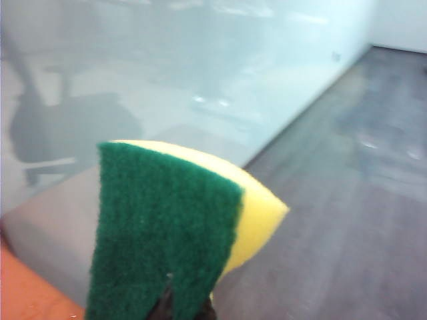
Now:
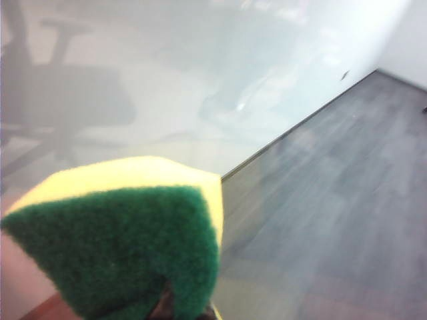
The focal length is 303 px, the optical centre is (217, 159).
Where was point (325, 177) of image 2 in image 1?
[339, 156]
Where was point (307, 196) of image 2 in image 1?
[324, 178]
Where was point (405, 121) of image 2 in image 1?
[410, 86]
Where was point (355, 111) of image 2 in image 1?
[357, 88]
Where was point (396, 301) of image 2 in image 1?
out of view
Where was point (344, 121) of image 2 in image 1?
[348, 101]
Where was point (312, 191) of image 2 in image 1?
[329, 172]
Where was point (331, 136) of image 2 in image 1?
[337, 117]
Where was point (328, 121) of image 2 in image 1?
[332, 105]
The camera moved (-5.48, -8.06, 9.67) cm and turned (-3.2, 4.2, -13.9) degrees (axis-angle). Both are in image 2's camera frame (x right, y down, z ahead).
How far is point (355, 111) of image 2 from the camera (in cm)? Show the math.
Same point in image 1: (357, 88)
Lens distortion: small
Corrected for the turn = (357, 88) rotated by (3.2, -4.2, 13.9) degrees = (347, 105)
Disparity in x = 347 - 355 = -8 px, too small to triangulate
Depth ≈ 363.8 cm
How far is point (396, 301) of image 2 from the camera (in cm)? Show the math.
Same point in image 1: out of view, so can't triangulate
Depth ≈ 144.3 cm
